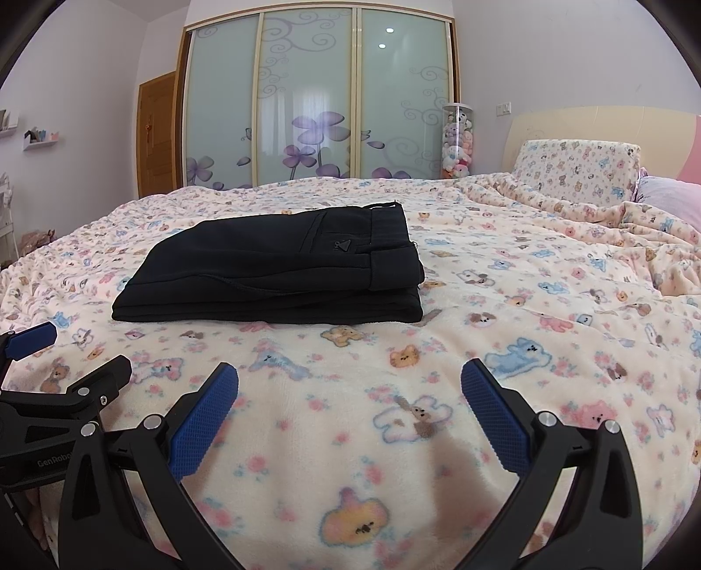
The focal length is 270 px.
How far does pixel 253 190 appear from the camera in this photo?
1.061 m

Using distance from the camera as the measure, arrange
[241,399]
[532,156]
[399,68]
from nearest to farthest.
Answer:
[241,399] < [532,156] < [399,68]

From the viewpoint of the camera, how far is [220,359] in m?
0.162

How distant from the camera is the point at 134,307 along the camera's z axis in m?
0.208

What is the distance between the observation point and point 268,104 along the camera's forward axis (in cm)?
181.4

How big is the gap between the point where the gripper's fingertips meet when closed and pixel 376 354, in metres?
0.062

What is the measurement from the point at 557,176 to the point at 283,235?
3.294 feet

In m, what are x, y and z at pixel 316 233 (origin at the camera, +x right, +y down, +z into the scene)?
(-0.038, -0.058, 0.304)

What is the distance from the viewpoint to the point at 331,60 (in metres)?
1.671

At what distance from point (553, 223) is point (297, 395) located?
2.119ft

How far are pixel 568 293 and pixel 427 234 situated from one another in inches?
10.27

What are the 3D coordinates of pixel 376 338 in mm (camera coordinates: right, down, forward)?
(20, 41, 203)

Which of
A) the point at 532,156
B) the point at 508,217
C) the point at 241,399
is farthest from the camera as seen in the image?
the point at 532,156

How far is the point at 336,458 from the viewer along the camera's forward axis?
96mm

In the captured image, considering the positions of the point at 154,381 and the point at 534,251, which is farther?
the point at 534,251

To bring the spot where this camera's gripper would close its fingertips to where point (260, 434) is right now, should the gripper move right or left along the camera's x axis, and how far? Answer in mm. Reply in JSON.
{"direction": "left", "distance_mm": 42}

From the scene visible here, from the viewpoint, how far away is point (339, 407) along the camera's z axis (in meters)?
0.125

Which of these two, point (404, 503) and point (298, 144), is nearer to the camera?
point (404, 503)

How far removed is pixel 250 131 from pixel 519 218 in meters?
2.169

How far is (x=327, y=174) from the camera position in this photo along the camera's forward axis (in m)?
2.108

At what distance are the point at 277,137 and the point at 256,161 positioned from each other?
27.0 centimetres

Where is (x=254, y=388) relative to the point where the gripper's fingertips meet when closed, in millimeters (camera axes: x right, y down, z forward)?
(-53, 20, 4)

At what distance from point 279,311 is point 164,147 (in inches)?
126.50

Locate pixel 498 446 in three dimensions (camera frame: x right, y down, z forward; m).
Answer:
(0.050, 0.054, 0.069)

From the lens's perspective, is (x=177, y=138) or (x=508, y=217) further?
(x=177, y=138)

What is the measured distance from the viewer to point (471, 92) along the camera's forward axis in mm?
1611

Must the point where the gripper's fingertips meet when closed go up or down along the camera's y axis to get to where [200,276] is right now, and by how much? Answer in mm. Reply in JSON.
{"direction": "up", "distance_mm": 45}
